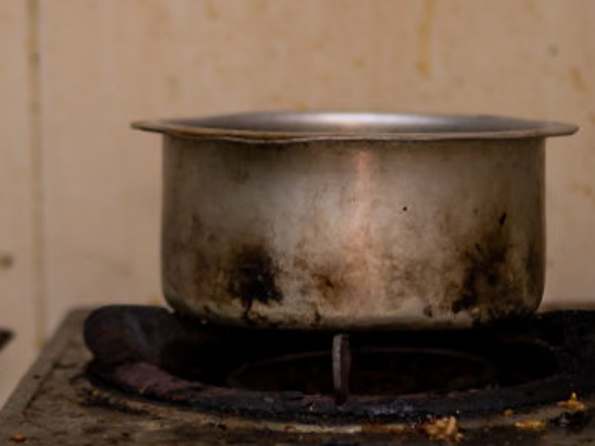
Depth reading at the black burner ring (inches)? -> 30.7
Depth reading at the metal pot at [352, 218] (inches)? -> 25.7
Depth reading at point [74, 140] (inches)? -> 36.5
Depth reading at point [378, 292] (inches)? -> 25.8
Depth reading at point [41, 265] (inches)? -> 36.9
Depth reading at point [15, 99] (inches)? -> 36.5
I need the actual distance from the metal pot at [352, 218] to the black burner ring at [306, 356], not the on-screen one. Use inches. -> 5.5
